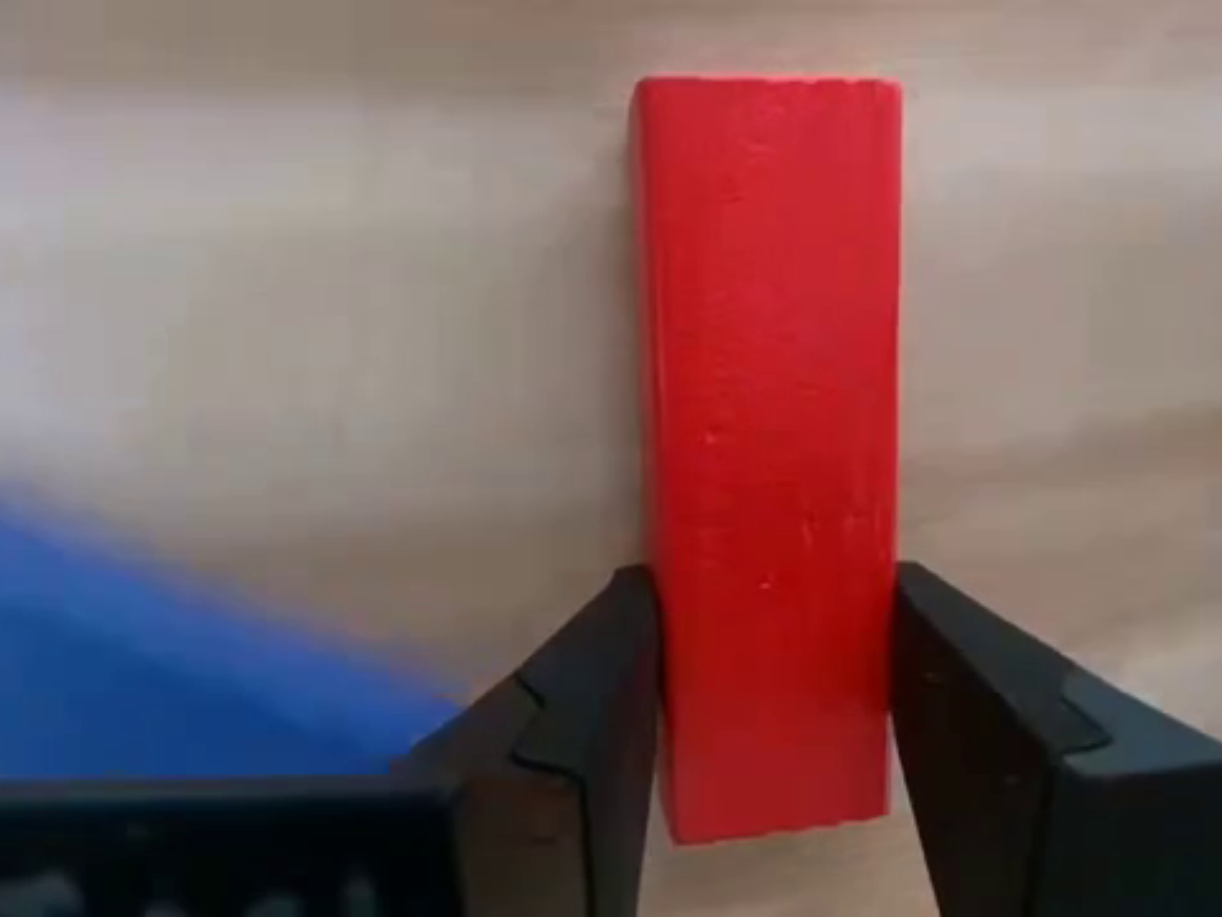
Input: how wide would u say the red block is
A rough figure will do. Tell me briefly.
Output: 3 cm or so.
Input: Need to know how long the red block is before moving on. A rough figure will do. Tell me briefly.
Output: My estimate is 9 cm.
